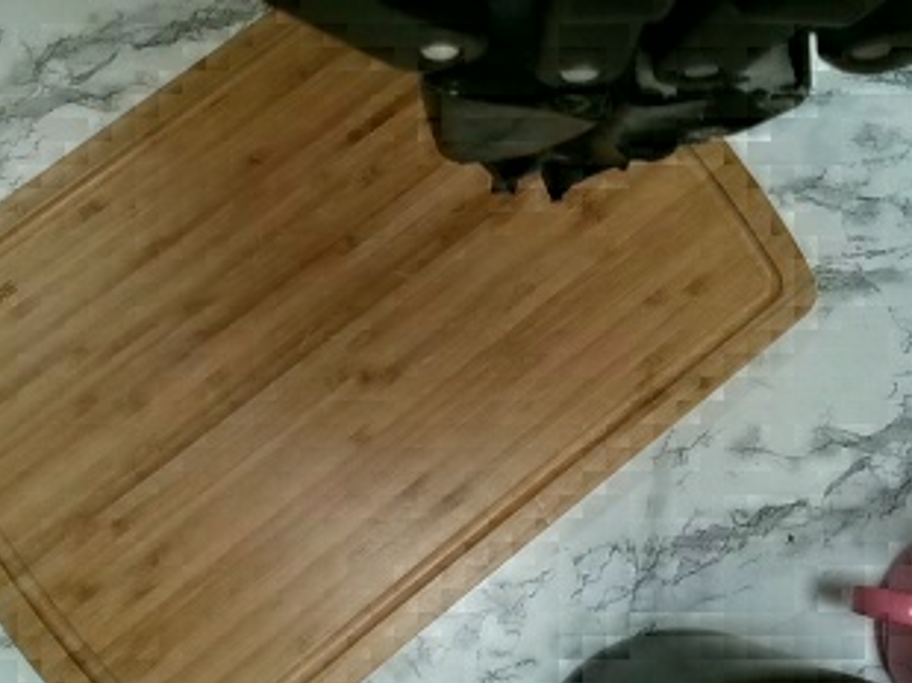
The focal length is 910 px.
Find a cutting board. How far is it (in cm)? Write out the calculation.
Pixel: (325, 398)
Edges: (154, 97), (496, 565)
Size in the image = √((496 − 154)² + (565 − 97)²) = 580 px
Real size ≈ 29.3 cm
Distance = focal length × real size ÷ size in the image = 910 × 29.3 ÷ 580 = 46.0 cm
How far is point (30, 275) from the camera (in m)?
0.456
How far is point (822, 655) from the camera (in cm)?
42.9
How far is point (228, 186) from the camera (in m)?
0.463
